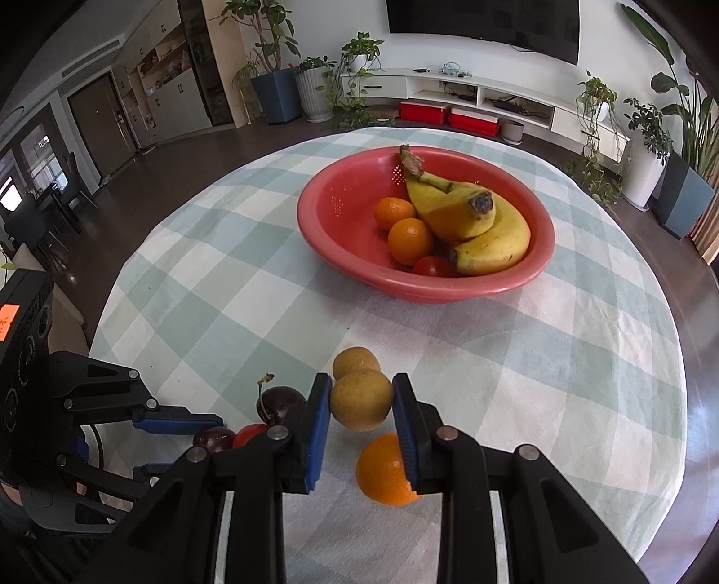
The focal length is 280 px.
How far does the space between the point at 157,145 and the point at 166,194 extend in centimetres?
316.5

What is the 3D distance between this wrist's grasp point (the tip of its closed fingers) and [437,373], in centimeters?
6.1

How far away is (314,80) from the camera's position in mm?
1548

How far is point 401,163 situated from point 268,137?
2248 mm

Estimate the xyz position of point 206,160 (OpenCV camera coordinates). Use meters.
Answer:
(-1.339, -1.327, 1.861)

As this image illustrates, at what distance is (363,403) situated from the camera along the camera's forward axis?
107mm

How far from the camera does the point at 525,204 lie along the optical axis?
0.184 metres

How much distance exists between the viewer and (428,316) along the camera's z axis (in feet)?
0.629

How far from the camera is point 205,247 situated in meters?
0.268

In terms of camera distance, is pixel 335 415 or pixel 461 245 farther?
pixel 461 245

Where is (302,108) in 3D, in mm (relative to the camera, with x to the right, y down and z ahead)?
(-487, -1721, 1816)

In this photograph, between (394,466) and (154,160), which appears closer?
(394,466)

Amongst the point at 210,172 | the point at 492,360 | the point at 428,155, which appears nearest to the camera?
the point at 492,360

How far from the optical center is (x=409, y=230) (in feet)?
0.655

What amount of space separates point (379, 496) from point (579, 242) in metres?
0.306

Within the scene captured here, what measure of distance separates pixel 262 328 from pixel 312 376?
0.193 ft

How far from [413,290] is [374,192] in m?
0.159

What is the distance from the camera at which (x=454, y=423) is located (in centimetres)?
14.9

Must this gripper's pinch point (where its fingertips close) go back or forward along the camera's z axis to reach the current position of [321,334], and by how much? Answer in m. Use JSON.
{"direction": "forward", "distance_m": 0.065}

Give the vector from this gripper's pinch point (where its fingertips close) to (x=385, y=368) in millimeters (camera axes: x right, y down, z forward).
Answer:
(15, 0, 45)

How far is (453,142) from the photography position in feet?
1.220

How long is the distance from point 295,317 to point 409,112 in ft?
6.951

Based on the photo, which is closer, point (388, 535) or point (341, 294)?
point (388, 535)

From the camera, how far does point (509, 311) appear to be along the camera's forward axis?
0.188 metres

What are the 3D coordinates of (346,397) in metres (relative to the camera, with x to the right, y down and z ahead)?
(-0.006, 0.035, 0.108)

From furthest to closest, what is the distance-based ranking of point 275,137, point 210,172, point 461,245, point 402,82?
point 275,137
point 210,172
point 402,82
point 461,245

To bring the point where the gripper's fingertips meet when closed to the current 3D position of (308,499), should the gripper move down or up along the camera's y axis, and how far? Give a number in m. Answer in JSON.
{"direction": "down", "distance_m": 0.072}
